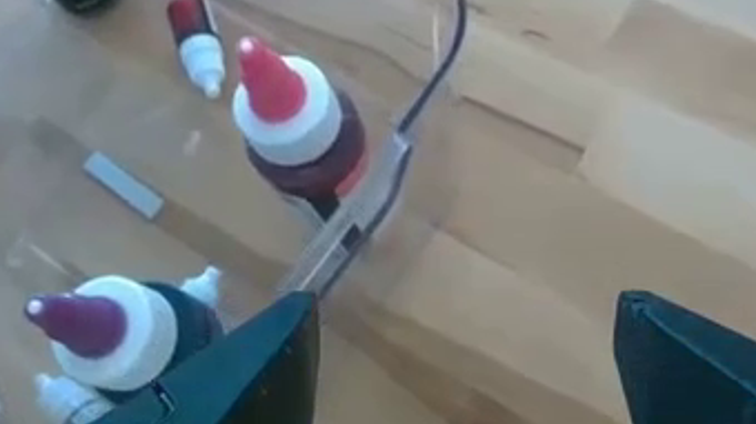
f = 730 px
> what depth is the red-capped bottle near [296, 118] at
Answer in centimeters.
Approx. 18.5 centimeters
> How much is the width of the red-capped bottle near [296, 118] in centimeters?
Approx. 3.0 centimeters
